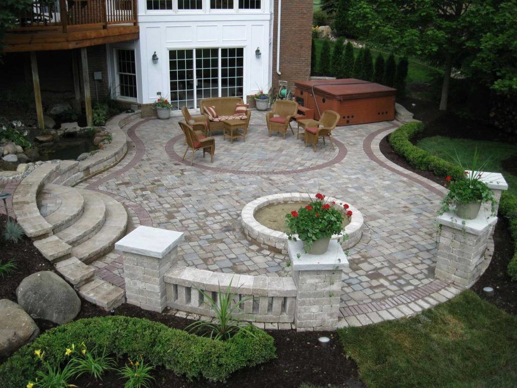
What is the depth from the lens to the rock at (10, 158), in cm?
1014.8
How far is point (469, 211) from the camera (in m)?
6.688
